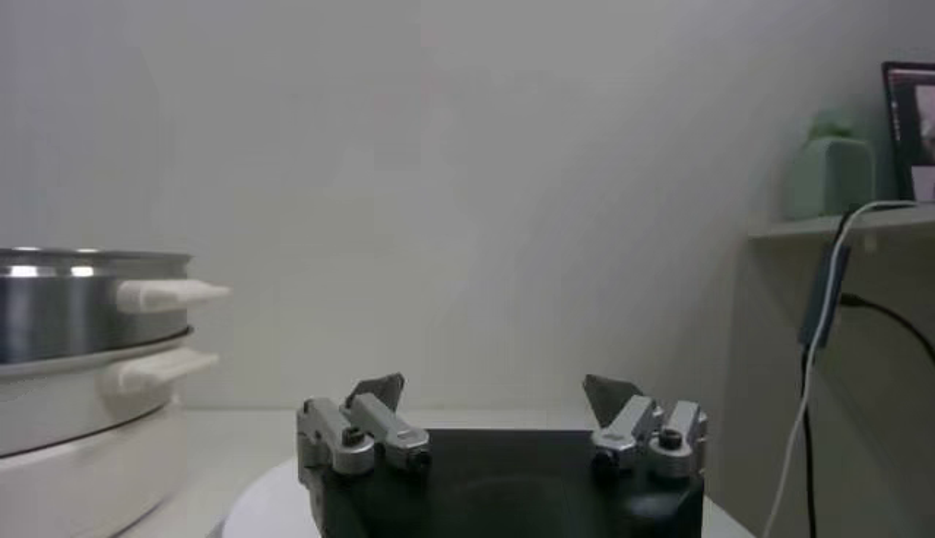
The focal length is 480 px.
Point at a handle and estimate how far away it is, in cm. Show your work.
Pixel: (143, 296)
Endpoints: (116, 296), (225, 296)
Size in pixels = 225 − 116 = 109 px
Real size ≈ 8.7 cm
Depth = focal length × real size / size in pixels = 480 × 8.7 / 109 = 38.3 cm
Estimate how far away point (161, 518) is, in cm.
40.4
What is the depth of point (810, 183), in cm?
81.3
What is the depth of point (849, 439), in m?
0.88
